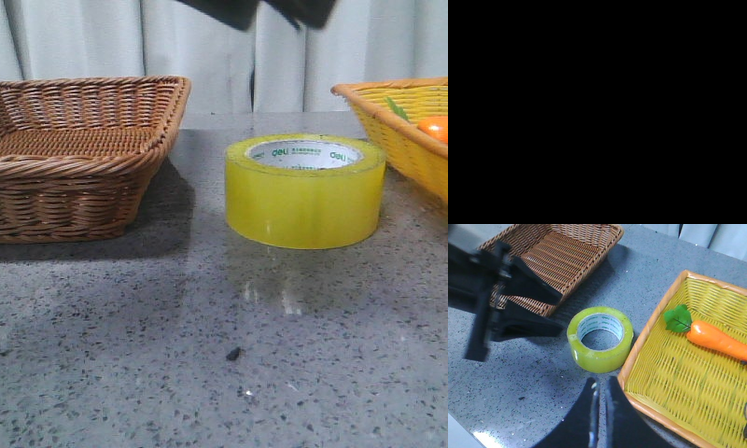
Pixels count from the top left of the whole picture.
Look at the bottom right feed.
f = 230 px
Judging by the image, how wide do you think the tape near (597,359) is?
4.2 in
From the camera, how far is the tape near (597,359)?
13.9 in
